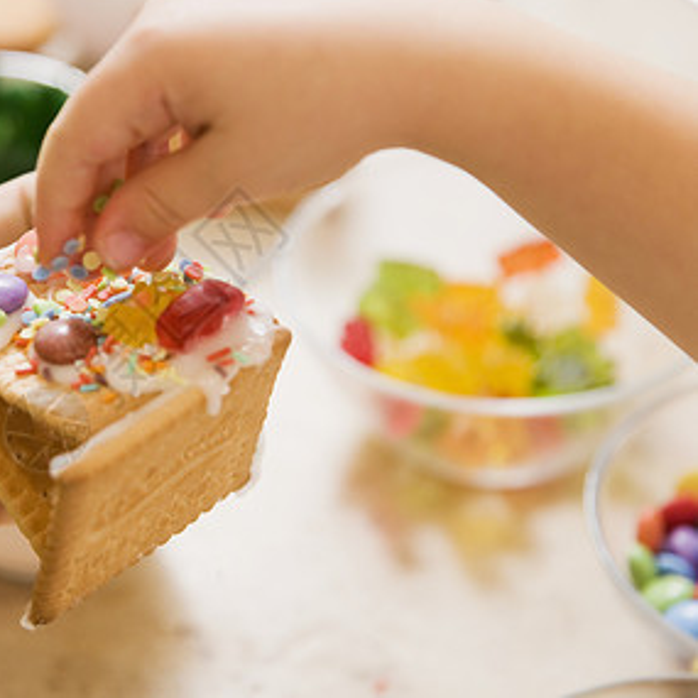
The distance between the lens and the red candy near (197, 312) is 44.0 cm.
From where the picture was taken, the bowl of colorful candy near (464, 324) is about 58.2 cm away.
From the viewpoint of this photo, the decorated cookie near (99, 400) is 43.6 cm away.
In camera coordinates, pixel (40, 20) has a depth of 68.7 cm.
